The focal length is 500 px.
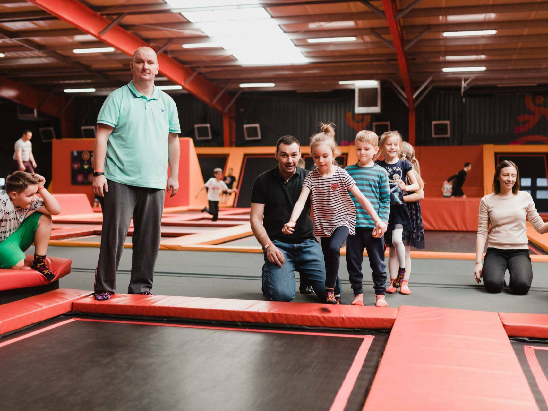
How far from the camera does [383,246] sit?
8.95ft

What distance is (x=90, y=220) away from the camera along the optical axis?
826cm

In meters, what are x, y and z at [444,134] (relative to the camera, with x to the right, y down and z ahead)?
(4.73, -1.96, 13.78)

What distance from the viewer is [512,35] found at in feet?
31.7

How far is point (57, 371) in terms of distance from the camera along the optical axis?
161cm

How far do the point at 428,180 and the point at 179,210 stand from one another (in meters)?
6.67

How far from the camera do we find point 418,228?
323cm

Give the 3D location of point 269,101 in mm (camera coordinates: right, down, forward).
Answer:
(-143, -3165, 15148)

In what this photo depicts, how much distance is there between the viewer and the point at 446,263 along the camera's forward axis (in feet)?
13.9

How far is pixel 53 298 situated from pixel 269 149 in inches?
478

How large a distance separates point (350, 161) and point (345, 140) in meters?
1.32

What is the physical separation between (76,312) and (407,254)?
2.01m

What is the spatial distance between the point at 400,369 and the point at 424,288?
1732mm

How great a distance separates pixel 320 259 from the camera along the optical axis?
2.79 metres

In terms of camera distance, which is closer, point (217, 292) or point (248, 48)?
point (217, 292)

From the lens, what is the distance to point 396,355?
167 centimetres

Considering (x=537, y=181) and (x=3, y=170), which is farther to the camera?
(x=3, y=170)

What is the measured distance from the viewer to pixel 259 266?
4065 mm

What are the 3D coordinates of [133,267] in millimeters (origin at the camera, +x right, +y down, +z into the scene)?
(-758, 333, 2664)

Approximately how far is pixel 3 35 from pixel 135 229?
30.8ft

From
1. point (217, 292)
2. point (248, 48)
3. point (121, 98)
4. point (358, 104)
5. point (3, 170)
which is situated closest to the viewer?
point (121, 98)

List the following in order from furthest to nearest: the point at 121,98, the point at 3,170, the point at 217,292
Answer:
the point at 3,170, the point at 217,292, the point at 121,98
